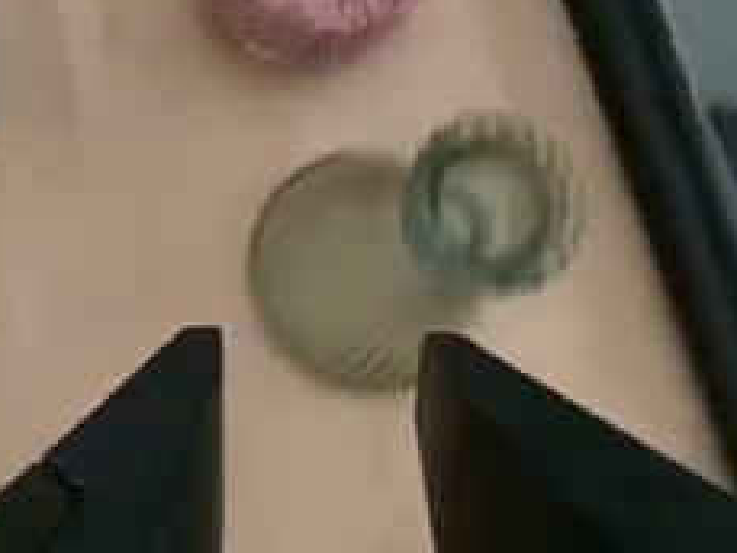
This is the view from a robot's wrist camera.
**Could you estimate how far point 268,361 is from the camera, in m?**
~0.293 m

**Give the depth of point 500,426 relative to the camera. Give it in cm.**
~8.5 cm

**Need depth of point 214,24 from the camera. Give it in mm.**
~304 mm

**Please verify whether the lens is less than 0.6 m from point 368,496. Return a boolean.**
true

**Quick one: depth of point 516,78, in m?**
~0.334 m

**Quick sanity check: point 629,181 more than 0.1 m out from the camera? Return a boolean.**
true

